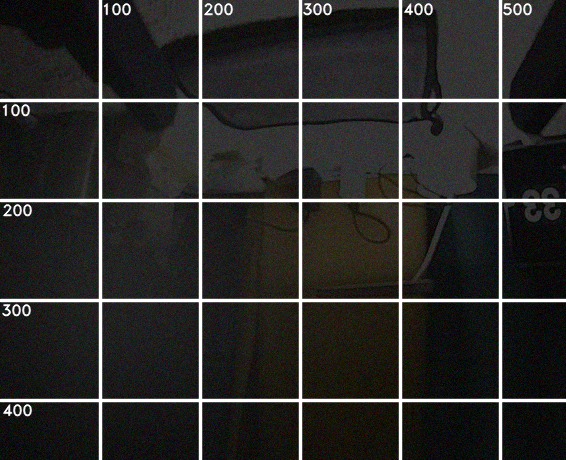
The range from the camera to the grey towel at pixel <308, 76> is 49.3 cm.
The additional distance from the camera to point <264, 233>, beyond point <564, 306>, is 19.6 cm.
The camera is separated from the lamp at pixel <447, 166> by 58.0 cm.
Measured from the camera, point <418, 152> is 63.3 cm away.
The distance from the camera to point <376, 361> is 60.4 cm.
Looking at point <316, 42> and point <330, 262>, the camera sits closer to point <316, 42>.
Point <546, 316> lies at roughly 55.3 cm from the camera.
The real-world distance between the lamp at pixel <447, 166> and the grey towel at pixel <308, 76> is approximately 24.4 cm.
